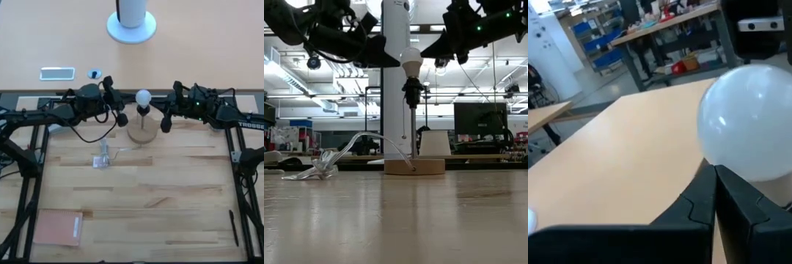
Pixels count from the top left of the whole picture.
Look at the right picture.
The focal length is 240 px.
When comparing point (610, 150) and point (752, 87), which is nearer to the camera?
point (752, 87)

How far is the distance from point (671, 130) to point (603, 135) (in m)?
0.314

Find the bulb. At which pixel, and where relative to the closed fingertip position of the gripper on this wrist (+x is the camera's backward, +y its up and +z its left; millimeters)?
[757, 120], offset (-1, 25, -21)

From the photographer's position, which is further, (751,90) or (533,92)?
(533,92)

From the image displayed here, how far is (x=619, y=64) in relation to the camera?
5.845m

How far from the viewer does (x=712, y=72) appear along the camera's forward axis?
8.415 ft

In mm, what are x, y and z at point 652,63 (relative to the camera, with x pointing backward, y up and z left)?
(-3435, 976, 98)

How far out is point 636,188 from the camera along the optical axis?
1.904 feet

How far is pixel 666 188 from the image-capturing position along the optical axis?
532mm

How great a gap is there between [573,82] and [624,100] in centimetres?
430.6

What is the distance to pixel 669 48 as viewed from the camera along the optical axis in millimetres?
2995

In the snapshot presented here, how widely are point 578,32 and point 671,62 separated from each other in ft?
11.856

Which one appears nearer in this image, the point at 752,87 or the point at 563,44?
the point at 752,87

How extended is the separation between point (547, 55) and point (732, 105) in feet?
17.546

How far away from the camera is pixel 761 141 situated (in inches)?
4.25

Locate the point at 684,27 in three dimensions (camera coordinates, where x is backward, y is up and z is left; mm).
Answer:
(-2861, 1264, -293)

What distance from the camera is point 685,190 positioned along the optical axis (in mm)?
76

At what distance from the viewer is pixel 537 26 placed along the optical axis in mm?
4693
